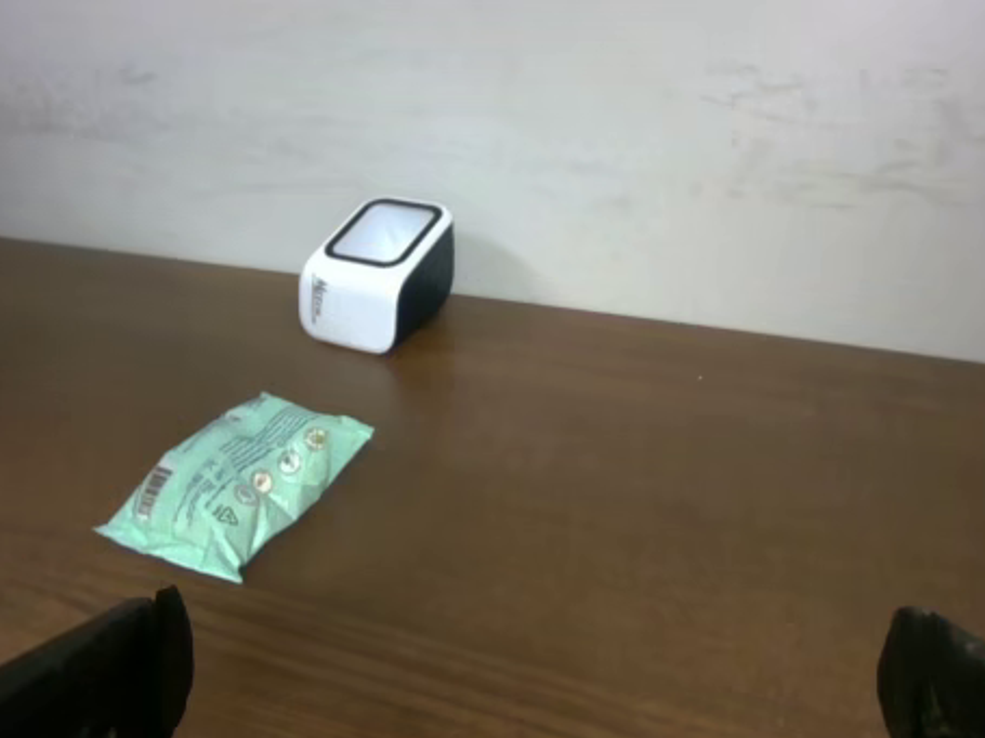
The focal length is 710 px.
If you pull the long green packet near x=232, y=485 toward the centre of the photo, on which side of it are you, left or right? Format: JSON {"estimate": "right"}
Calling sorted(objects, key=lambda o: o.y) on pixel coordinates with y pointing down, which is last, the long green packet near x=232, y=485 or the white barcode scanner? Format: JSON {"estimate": "the long green packet"}
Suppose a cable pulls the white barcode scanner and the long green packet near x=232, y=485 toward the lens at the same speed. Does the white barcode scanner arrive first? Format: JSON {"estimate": "no"}
